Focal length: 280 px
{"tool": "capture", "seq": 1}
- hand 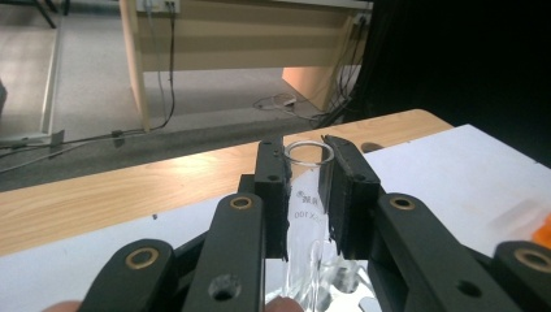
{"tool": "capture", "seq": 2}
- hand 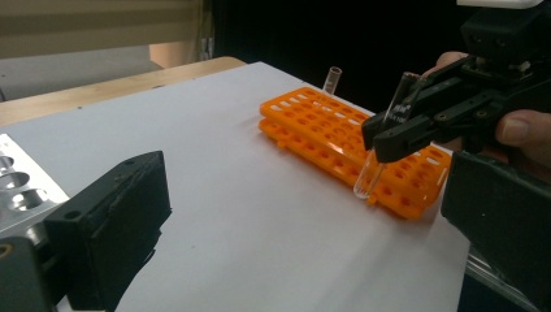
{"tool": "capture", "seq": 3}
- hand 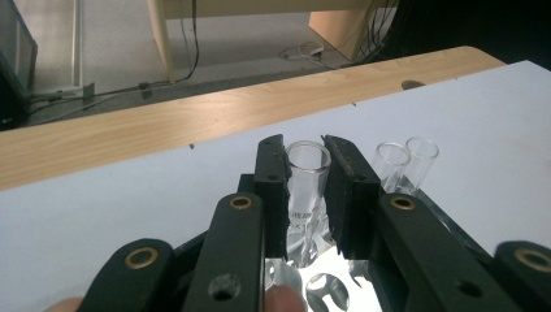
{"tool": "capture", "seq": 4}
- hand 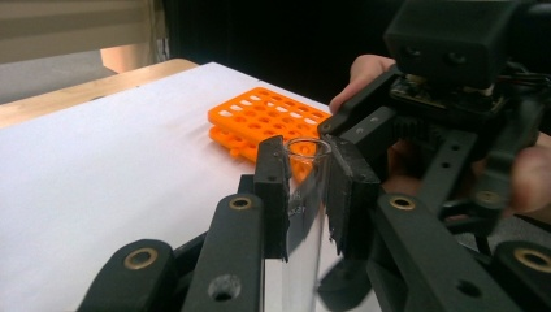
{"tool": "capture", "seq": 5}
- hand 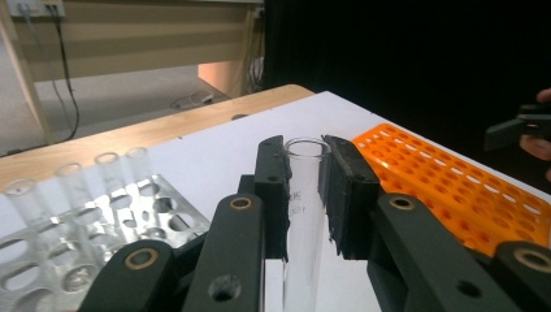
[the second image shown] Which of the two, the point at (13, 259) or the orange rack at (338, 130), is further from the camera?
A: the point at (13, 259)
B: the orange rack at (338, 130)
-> B
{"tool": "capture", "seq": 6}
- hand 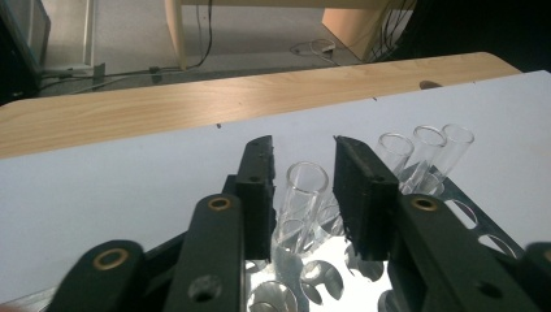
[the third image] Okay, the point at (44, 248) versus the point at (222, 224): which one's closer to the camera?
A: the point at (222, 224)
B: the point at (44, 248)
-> A
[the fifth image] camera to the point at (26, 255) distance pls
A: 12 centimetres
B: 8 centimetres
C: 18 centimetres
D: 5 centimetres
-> C
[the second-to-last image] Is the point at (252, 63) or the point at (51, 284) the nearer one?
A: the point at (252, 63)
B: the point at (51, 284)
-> B
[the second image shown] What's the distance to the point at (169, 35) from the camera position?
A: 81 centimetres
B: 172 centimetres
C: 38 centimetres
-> B
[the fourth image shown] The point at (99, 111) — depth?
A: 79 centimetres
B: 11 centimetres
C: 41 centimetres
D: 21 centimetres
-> C
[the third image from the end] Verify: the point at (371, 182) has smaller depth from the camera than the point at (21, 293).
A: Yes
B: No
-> A
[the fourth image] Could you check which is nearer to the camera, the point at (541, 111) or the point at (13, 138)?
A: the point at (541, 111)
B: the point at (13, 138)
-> A
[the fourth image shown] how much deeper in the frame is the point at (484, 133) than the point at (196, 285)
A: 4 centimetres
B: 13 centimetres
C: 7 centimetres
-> C
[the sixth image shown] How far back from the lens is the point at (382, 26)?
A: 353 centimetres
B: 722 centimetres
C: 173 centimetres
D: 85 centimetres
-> C
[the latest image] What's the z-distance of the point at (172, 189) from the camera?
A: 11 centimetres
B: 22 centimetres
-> B
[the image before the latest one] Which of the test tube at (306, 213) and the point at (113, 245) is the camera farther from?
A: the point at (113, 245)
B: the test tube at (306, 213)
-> A
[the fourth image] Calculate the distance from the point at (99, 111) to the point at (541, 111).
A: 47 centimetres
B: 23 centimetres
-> A
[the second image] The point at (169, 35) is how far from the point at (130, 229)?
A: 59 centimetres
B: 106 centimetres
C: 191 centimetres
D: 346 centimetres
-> C
